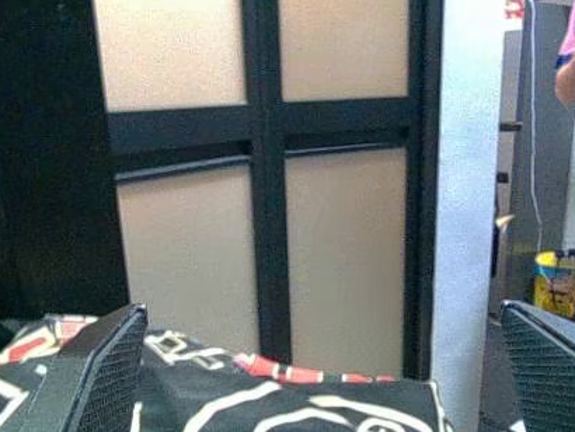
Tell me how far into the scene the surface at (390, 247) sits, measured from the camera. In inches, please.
40.4

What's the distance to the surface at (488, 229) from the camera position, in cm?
112.1

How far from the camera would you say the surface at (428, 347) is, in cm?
106.7

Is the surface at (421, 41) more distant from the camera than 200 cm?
No

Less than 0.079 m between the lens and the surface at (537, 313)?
No

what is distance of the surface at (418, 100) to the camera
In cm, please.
100.9

